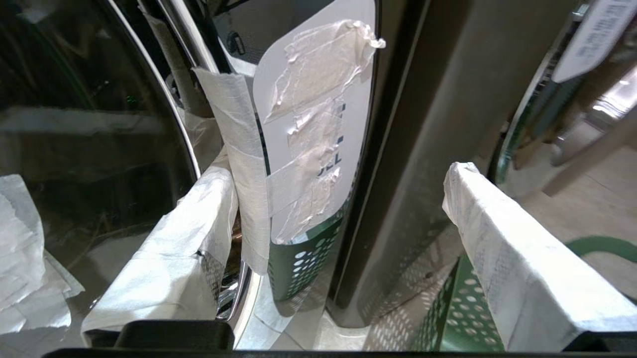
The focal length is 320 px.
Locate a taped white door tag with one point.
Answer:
(313, 124)

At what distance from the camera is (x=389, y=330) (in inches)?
25.26
